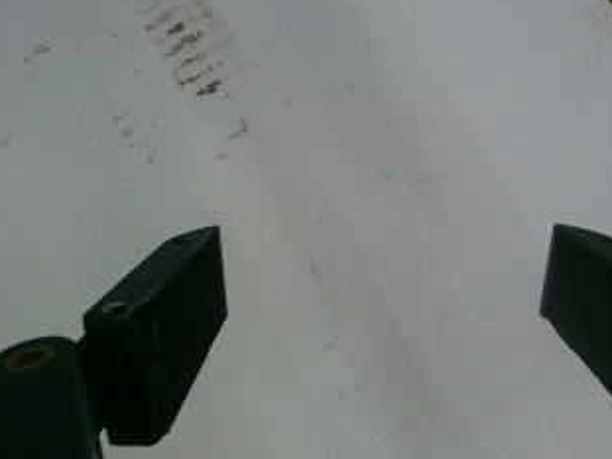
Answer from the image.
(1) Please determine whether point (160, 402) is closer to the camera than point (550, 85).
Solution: yep
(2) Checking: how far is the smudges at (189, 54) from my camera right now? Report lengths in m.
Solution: 0.268 meters
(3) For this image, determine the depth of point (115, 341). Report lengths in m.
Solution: 0.068 meters
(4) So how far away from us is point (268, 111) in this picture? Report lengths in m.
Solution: 0.261 meters
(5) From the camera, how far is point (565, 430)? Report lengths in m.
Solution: 0.229 meters
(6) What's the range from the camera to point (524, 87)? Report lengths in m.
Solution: 0.262 meters
